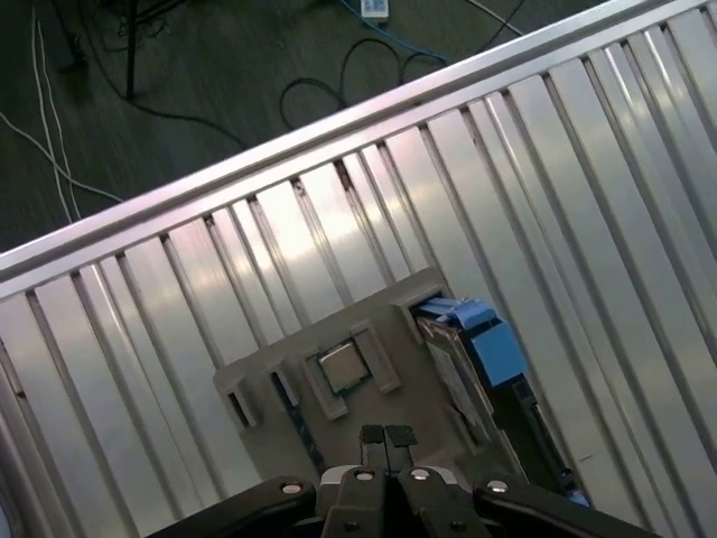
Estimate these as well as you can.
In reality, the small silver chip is 3 cm wide.
